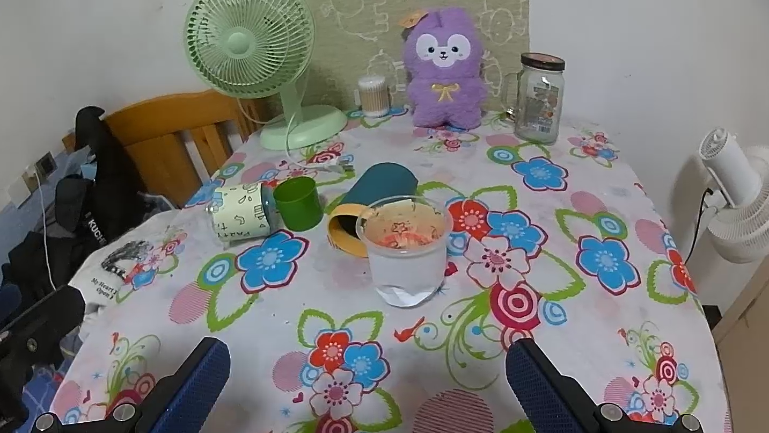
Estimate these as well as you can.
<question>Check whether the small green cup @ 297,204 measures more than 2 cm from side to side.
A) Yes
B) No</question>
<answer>A) Yes</answer>
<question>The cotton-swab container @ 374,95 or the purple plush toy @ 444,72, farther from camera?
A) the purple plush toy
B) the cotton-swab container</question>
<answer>B) the cotton-swab container</answer>
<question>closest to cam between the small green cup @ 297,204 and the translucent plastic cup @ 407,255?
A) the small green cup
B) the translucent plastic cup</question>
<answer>B) the translucent plastic cup</answer>
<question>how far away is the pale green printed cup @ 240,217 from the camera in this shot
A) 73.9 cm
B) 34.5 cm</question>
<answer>B) 34.5 cm</answer>
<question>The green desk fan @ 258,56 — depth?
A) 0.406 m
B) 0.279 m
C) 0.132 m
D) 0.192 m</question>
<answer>A) 0.406 m</answer>
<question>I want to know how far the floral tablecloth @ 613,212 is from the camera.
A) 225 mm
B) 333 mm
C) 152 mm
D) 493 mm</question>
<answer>B) 333 mm</answer>
